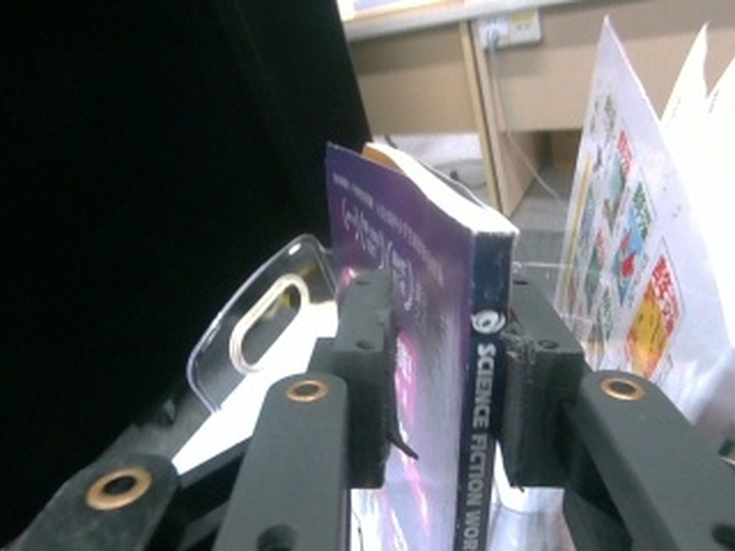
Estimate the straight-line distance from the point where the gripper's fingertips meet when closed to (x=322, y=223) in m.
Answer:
1.497

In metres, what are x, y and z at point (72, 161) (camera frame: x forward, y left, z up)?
(1.083, 0.624, 0.241)

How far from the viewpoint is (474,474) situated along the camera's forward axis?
0.271ft

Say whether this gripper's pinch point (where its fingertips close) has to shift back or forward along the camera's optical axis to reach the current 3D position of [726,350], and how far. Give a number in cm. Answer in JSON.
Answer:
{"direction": "back", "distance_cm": 3.8}

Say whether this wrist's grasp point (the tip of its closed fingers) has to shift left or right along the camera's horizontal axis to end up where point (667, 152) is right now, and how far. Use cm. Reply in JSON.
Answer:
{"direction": "right", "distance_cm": 5.5}

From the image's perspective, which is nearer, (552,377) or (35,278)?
(552,377)

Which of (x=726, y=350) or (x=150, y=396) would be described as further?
(x=150, y=396)

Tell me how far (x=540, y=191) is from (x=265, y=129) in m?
1.006

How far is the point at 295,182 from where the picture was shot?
1531 millimetres

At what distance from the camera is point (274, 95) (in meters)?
1.350

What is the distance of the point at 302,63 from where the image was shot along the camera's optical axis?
4.198ft

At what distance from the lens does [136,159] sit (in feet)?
3.925

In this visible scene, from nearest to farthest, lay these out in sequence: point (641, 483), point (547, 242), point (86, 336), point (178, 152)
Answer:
point (641, 483) → point (86, 336) → point (178, 152) → point (547, 242)

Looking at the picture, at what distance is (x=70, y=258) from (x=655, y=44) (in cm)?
146.0

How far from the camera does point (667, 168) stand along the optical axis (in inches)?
4.37

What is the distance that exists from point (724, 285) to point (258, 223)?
151.3cm

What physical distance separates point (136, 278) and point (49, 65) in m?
0.489

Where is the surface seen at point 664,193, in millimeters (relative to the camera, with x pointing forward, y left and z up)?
(111, -68, 19)

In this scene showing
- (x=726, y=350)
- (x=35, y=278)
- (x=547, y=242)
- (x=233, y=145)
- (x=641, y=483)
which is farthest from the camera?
(x=547, y=242)

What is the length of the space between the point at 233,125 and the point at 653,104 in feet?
3.710

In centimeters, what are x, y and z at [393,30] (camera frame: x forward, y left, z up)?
(152.2, -8.2, 74.8)

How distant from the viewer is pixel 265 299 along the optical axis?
0.347 m

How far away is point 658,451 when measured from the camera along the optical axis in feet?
0.188

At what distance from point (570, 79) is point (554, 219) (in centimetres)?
46.6

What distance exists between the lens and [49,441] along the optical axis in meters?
1.132

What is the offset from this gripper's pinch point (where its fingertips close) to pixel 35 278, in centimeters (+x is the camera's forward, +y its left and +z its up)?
(94.9, 70.1, 0.2)

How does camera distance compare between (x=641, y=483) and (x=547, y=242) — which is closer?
(x=641, y=483)
